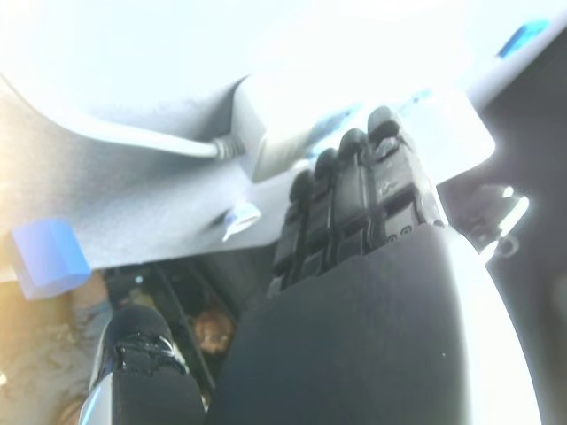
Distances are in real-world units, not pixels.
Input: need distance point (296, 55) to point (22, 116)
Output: approx. 11.9 centimeters
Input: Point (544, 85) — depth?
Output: approx. 52.6 centimeters
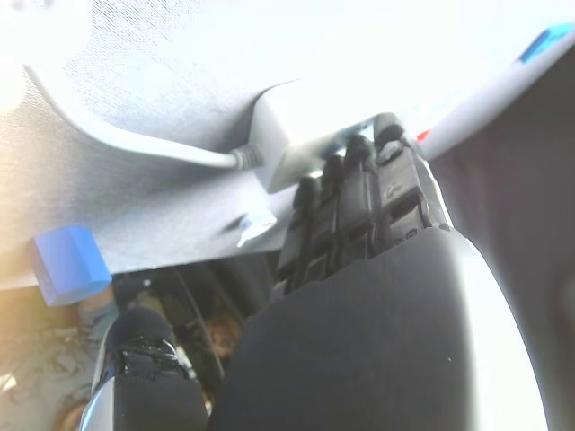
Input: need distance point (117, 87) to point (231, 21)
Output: approx. 4.6 centimeters
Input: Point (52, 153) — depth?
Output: approx. 11.4 centimeters
